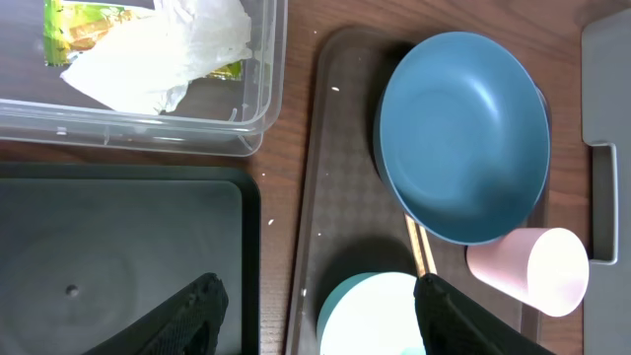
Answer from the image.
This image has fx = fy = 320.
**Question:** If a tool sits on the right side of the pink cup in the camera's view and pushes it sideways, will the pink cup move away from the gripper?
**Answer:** No

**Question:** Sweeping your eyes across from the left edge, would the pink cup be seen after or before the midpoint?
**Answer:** After

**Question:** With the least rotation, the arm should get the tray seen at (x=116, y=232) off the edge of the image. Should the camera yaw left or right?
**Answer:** Right

